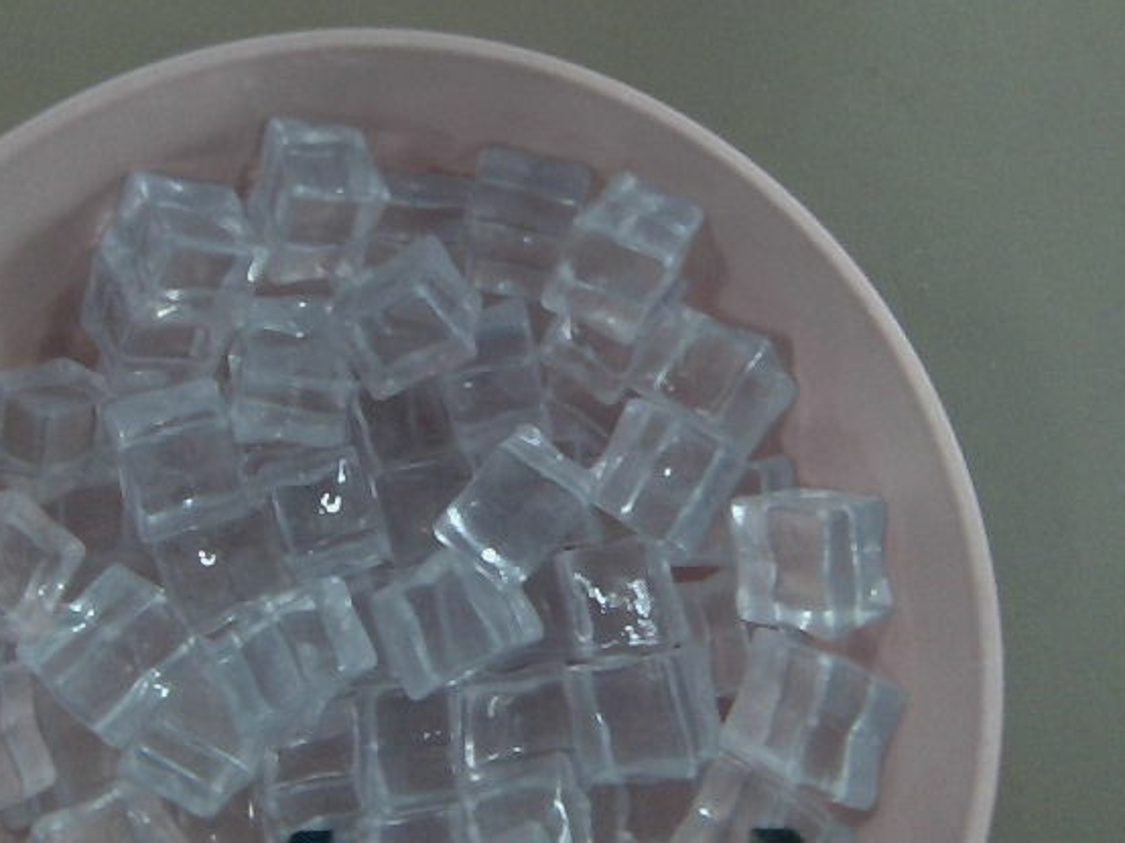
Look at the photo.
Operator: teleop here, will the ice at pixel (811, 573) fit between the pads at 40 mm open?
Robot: Yes.
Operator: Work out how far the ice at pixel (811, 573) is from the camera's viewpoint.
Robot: About 7 in.
